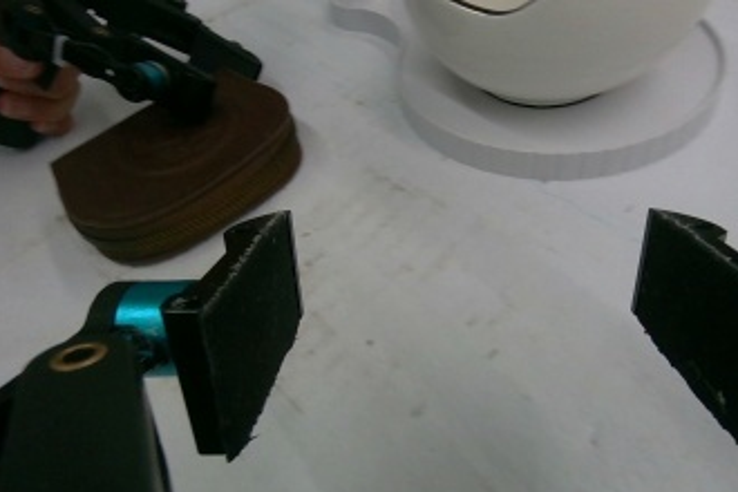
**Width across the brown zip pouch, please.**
approx. 10.2 centimeters

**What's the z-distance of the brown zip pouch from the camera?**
approx. 21.0 centimeters

